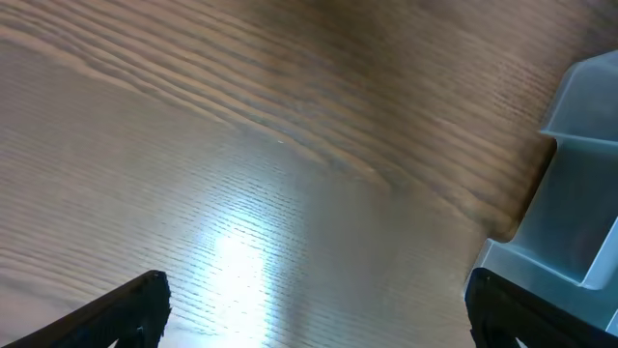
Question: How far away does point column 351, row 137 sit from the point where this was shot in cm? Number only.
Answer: 26.0

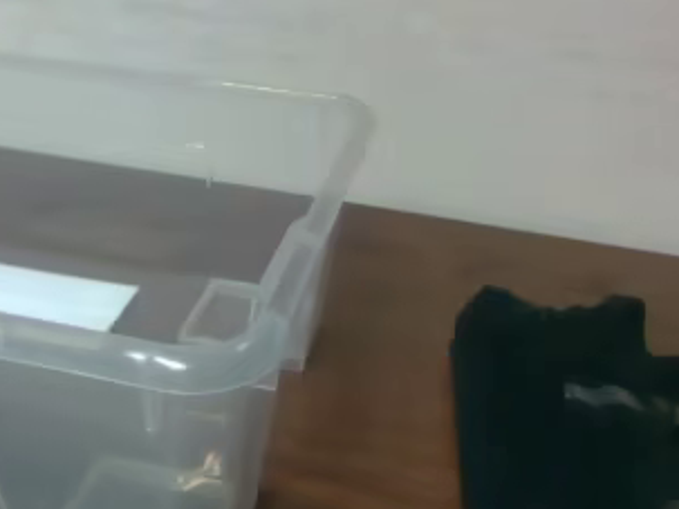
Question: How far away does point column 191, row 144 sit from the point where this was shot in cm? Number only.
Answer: 44.3

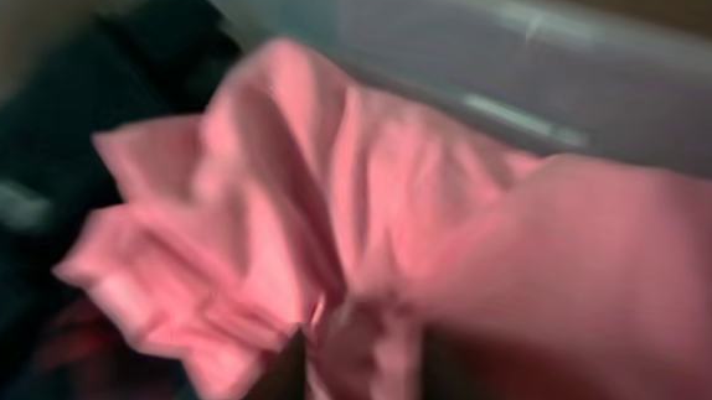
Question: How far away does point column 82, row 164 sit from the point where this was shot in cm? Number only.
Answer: 14.7

